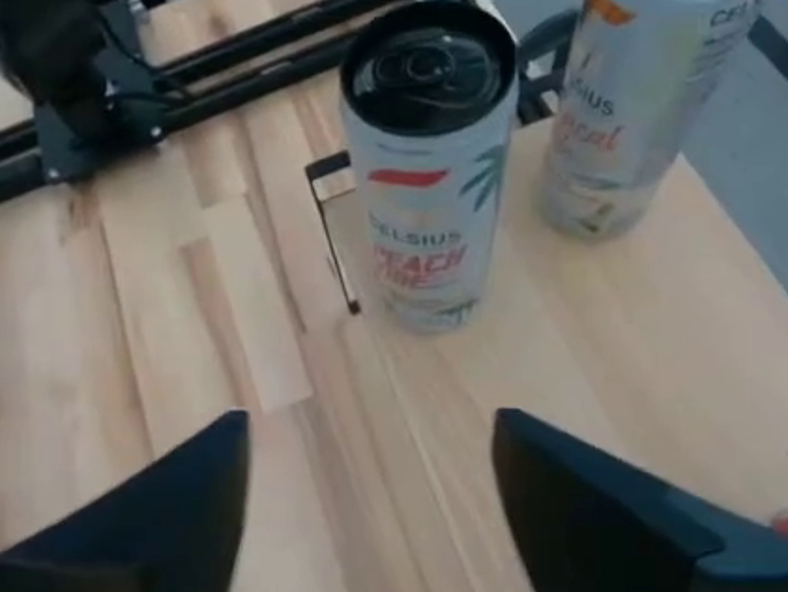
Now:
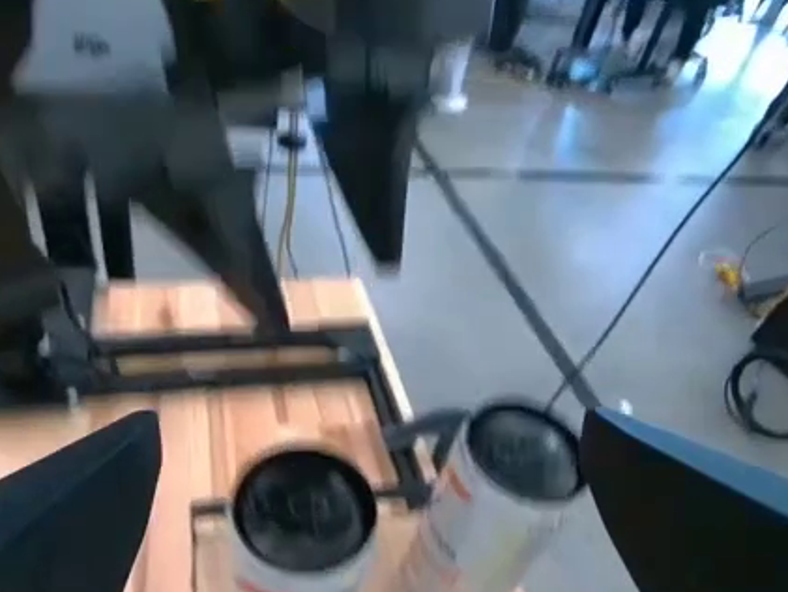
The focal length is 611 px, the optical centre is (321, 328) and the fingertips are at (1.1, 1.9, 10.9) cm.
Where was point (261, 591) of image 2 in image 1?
[401, 174]
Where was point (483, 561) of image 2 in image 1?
[647, 97]
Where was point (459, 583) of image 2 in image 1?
[618, 147]
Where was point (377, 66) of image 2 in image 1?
out of view
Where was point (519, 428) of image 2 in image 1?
out of view
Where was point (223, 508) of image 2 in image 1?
[341, 158]
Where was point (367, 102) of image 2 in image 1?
out of view
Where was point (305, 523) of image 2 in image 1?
[431, 82]
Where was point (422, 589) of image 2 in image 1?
[573, 172]
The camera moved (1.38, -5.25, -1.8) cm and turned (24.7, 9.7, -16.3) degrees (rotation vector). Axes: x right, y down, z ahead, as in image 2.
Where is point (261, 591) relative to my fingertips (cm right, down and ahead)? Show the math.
In image 1: (401, 174)
Lens distortion: small
Corrected for the turn = (401, 174) rotated by (-24.7, -9.7, 16.3) degrees = (298, 453)
Disparity in y = 453 − 591 = -138 px
Pixels from centre = 453 − 328 = 125 px
Depth = (focal length × move down − pixels from centre × move ahead) / disparity = (611 × (-5.25) − 125 × (-1.8)) / (-138) = (-3207.75 − (-225)) / (-138) = -2982.75 / (-138) = 21.6 cm
Right of the camera = (x − centre x) × depth / focal length = (261 − 321) × 21.6 / 611 = -2.1 cm
Down from the camera = (y − centre y) × depth / focal length = (591 − 328) × 21.6 / 611 = 9.3 cm
Offset = (right, down, depth) − fingertips = (-2.1, 9.3, 21.6) − (1.1, 1.9, 10.9) = (-3.2, 7.4, 10.7) cm
Between the fingers? no
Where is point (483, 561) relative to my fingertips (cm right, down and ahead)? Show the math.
In image 1: (647, 97)
Lens distortion: small
Corrected for the turn = (647, 97) rotated by (-24.7, -9.7, 16.3) degrees = (526, 449)
Disparity in y = 449 − 561 = -112 px
Pixels from centre = 449 − 328 = 121 px
Depth = (focal length × move down − pixels from centre × move ahead) / disparity = (611 × (-5.25) − 121 × (-1.8)) / (-112) = (-3207.75 − (-217.8)) / (-112) = -2989.95 / (-112) = 26.7 cm
Right of the camera = (x − centre x) × depth / focal length = (483 − 321) × 26.7 / 611 = 7.1 cm
Down from the camera = (y − centre y) × depth / focal length = (561 − 328) × 26.7 / 611 = 10.2 cm
Offset = (right, down, depth) − fingertips = (7.1, 10.2, 26.7) − (1.1, 1.9, 10.9) = (6.0, 8.3, 15.8) cm
Between the fingers? no
